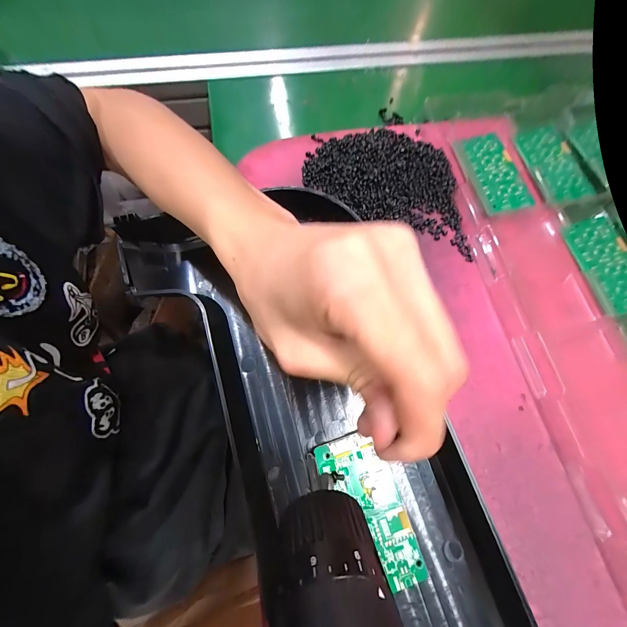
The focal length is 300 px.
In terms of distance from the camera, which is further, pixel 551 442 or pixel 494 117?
pixel 494 117

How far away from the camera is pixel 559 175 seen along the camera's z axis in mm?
300

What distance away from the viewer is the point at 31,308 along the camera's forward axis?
0.764 ft

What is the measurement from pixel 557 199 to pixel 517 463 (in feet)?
0.819

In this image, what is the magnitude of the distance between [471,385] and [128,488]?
0.358 m

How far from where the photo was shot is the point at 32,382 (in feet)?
0.713

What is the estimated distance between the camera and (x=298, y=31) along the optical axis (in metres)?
0.450

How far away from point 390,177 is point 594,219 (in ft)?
0.670

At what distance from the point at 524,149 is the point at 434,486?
0.339 m

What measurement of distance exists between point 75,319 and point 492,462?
1.251 ft

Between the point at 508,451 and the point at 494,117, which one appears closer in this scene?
the point at 508,451

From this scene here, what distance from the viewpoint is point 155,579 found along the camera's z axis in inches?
12.64

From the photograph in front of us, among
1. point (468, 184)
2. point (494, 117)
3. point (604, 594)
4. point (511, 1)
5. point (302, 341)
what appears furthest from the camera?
point (511, 1)

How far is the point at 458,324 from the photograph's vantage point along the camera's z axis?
0.253 m

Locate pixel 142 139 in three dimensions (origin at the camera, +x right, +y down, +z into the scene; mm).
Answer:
(-123, -125, 214)

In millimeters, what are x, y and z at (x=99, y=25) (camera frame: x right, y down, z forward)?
(-281, -377, 390)

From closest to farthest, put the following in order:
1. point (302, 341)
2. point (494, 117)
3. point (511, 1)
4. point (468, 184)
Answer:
point (302, 341) < point (468, 184) < point (494, 117) < point (511, 1)

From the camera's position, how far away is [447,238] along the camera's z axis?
11.04 inches

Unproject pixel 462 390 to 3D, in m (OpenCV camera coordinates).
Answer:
(0.119, 0.062, 0.237)

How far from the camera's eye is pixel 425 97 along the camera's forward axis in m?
0.320

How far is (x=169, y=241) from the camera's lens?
25.3cm

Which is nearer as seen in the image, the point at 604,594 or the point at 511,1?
the point at 604,594

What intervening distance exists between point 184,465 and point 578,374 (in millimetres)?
408
